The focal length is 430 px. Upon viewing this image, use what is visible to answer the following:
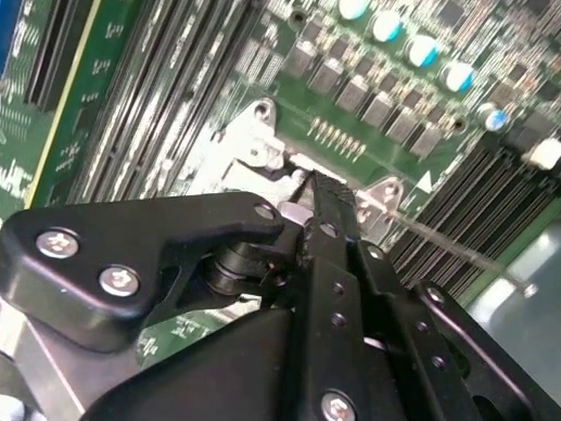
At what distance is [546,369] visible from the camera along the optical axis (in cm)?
14.4

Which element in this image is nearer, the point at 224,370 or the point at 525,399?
the point at 224,370

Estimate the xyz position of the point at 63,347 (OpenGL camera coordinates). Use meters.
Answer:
(-0.034, -0.022, -0.068)

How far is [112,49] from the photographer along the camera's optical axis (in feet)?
0.446

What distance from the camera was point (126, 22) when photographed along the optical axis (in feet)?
0.447

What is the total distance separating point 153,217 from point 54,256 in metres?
0.024

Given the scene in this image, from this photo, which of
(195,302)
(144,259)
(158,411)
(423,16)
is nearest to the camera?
(158,411)

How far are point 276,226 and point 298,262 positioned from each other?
1.2 centimetres

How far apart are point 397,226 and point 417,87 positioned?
5.4 cm

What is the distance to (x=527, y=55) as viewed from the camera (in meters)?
0.142

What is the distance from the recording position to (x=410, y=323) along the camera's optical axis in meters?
0.095

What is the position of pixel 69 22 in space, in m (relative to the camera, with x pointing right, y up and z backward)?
(-0.067, 0.060, -0.140)

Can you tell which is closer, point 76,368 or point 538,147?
point 76,368

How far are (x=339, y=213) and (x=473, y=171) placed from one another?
0.178 ft

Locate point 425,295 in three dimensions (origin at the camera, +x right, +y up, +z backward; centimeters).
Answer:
(4.0, -2.4, -11.7)

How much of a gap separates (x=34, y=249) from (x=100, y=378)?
0.075 ft

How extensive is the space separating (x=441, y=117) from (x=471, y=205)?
0.038m

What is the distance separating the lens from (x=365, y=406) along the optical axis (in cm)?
6.7

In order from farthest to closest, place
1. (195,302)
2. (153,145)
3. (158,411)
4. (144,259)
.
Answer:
(153,145), (195,302), (144,259), (158,411)

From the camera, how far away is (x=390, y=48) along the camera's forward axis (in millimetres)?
143

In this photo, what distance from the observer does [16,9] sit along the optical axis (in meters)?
0.144

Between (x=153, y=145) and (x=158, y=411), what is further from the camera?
(x=153, y=145)

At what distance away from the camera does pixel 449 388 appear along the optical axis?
79 mm
